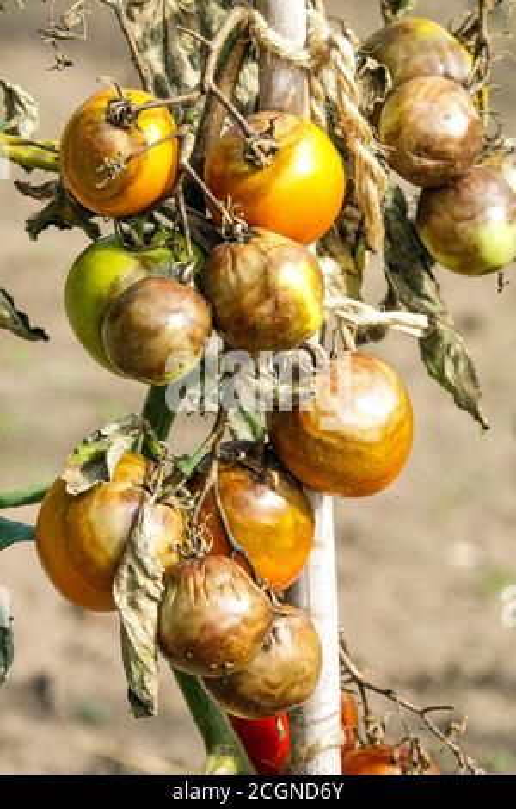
What is the depth value of the wilted leaf at (430,305)? A rough figure will do. Say it as you would aloud.
ninety-eight centimetres

What is the depth value of the point at (172,465)? A rough figure will do. Say it as you would aloud.
ninety-one centimetres

What is the depth value of the plant stem at (188,682)? A rough figure will do. Say it as you would aloud.
one hundred two centimetres

What is the depth value of the green tomato at (112,283)? A rough figure will do. Say it as you would aloud.
eighty-eight centimetres

What is the depth value of the red tomato at (265,741)? A rough figure will do. Say it as you would aloud.
one hundred four centimetres

What is the depth value of the point at (489,257)? A rough figure will do. Say it as you would aloud.
ninety-six centimetres

More than 50 centimetres between the camera and the point at (362,164)?
yep

